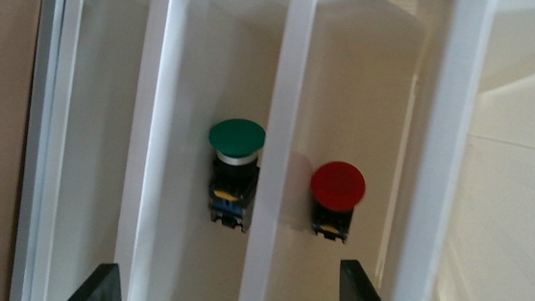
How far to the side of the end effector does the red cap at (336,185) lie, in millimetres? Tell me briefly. Roughly 68 mm right.
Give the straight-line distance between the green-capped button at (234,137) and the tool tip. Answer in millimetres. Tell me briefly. My estimate: 101 mm.
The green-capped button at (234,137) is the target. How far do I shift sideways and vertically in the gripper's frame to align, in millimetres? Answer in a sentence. Move the gripper 4 mm left and 50 mm up.
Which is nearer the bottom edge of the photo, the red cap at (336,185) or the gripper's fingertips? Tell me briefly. The gripper's fingertips are nearer the bottom of the photo than the red cap at (336,185).
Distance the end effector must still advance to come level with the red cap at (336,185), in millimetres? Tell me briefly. 103 mm or so.
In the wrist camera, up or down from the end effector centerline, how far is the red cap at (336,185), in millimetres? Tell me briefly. About 14 mm up.
